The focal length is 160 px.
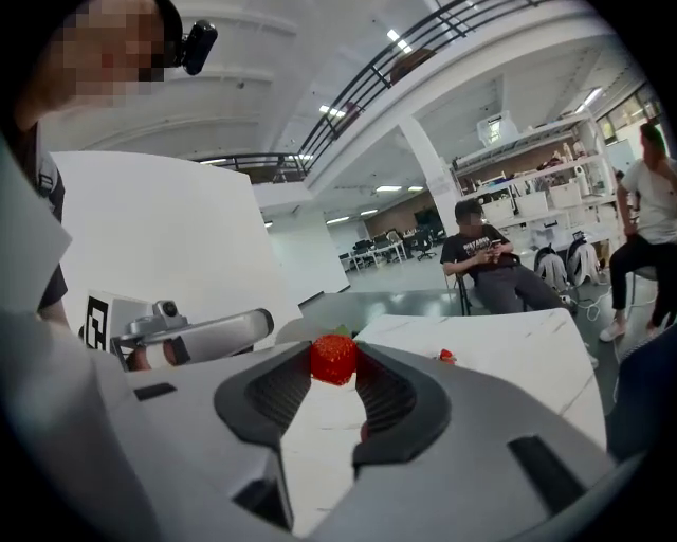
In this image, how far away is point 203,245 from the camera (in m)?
0.85

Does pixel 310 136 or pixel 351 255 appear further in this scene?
pixel 351 255

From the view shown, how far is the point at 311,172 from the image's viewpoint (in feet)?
9.68

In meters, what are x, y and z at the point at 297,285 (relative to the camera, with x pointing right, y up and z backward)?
(-1.074, -0.489, -4.285)

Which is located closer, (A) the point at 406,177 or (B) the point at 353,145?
(B) the point at 353,145

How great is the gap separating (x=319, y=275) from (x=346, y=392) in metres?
4.33

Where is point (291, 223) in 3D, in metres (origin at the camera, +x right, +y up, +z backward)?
(-1.290, 1.240, -4.342)

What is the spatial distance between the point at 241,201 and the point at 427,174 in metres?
2.00

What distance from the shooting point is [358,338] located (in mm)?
593

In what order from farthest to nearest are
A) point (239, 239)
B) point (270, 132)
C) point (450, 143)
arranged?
point (270, 132), point (450, 143), point (239, 239)

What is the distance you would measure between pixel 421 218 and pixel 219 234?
6234mm

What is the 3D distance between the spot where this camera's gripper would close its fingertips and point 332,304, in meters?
3.53

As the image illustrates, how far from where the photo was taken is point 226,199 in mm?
1018

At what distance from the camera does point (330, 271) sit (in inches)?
191.57

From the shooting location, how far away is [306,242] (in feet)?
14.83

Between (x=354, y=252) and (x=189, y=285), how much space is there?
5.20m

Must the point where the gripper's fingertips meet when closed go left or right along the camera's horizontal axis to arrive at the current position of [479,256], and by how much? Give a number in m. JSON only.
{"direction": "right", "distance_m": 0.947}

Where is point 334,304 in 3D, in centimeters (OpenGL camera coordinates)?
(-4.6, -82.5, -350.4)

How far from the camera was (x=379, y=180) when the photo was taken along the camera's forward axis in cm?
393.1

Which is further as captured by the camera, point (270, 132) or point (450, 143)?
point (270, 132)

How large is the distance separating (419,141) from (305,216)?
3.66m

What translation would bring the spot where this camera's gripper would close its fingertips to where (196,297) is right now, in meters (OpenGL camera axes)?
(-0.836, -0.130, -0.657)

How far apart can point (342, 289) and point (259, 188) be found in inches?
141.90

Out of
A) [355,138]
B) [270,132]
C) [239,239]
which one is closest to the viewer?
[239,239]

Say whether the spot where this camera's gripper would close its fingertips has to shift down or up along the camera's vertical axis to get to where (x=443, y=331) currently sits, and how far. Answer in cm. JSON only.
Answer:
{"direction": "down", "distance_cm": 14.7}

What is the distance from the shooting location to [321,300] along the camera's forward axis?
13.811 ft

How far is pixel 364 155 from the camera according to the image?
2182 mm
